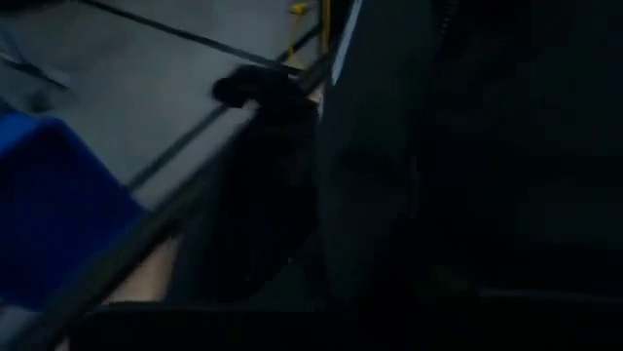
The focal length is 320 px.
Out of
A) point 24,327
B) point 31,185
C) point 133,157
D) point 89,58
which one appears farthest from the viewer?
point 89,58

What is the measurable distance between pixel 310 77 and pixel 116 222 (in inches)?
43.69

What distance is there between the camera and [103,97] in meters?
1.918

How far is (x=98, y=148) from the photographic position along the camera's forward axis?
5.473 ft

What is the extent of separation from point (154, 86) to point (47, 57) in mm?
908

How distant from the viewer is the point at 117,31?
2408 millimetres

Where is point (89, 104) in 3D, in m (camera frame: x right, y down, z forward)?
(-1.355, -0.444, 1.880)

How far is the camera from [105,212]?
1109 millimetres

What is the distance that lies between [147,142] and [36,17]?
6.344 feet

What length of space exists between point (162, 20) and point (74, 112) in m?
1.103

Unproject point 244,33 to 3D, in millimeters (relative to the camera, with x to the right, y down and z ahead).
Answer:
(-517, -1084, 2350)

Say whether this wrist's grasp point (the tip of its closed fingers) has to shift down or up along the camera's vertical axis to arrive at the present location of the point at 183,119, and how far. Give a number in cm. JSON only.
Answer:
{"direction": "up", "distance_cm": 35.7}

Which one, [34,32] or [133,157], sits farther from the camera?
[34,32]

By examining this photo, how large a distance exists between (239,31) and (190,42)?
14.68 inches

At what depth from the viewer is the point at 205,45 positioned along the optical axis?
228.5 centimetres

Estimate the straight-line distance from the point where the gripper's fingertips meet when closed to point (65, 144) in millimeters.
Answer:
1103

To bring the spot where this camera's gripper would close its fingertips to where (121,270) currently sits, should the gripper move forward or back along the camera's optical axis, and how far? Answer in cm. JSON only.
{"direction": "forward", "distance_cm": 12.0}

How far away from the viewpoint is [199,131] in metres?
1.734

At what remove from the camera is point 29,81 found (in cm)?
194.3

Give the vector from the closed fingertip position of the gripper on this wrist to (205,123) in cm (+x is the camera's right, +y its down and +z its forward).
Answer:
(-61.8, -33.0, 166.2)

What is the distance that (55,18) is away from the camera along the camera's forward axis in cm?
252.9

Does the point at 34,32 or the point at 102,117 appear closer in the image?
the point at 102,117

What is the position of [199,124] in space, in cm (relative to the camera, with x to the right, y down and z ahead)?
(-64.6, -30.5, 177.1)

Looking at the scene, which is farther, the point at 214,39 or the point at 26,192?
the point at 214,39

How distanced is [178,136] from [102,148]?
0.400m

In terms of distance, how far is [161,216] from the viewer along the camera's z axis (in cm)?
25.2

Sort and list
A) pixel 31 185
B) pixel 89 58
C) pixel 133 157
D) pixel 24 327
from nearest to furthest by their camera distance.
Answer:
pixel 24 327 < pixel 31 185 < pixel 133 157 < pixel 89 58
